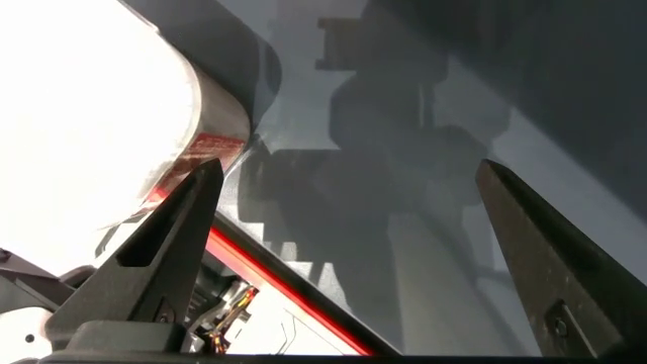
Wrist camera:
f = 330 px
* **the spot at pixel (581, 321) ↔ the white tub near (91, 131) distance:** 5 inches
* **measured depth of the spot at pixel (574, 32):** 6 inches
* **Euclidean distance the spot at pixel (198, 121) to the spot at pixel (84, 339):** 2 inches
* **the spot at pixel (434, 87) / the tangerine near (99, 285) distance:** can't see any tangerine
